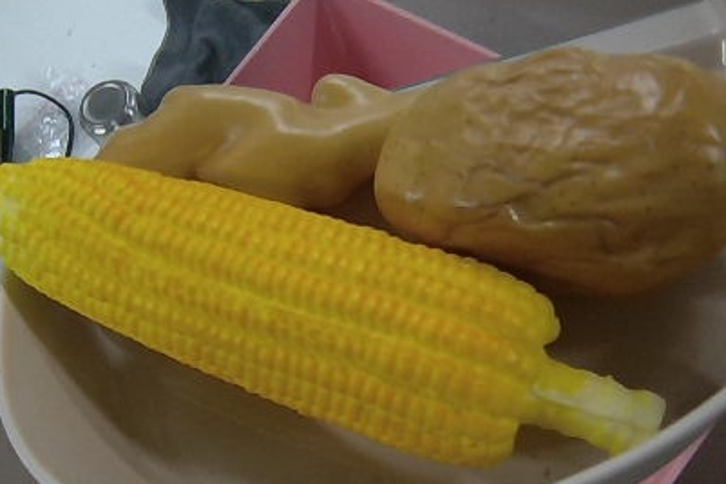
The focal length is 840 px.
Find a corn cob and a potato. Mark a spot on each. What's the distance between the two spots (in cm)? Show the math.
Corn cob: pixel (285, 316), depth ≈ 16.8 cm
Potato: pixel (573, 169), depth ≈ 16.2 cm
Gap in the image plane ≈ 6.2 cm
Depth gap = 16.8 - 16.2 = 0.6 cm
Straight-line distance = √(gap in the image plane² + depth gap²) = √(6.2² + 0.6²) = 6.2 cm
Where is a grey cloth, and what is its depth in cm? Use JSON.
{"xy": [203, 19], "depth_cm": 75.8}
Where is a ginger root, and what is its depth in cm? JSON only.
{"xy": [257, 142], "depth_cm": 19.4}
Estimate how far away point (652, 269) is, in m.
0.170
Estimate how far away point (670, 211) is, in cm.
16.1
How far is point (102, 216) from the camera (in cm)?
17.9
